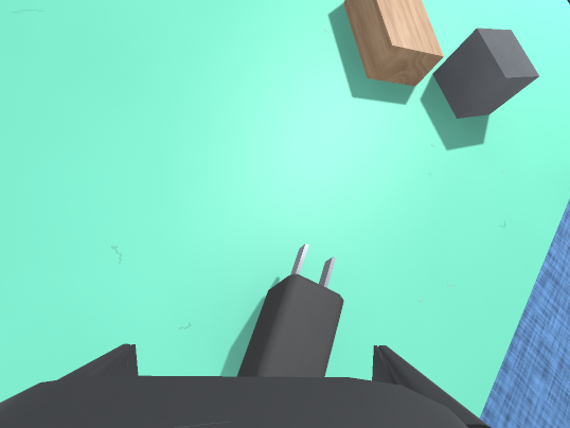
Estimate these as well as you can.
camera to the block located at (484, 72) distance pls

224 mm

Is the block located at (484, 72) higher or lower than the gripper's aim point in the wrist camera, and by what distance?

115 mm up

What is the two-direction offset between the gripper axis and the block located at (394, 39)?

69 mm to the right; 128 mm up

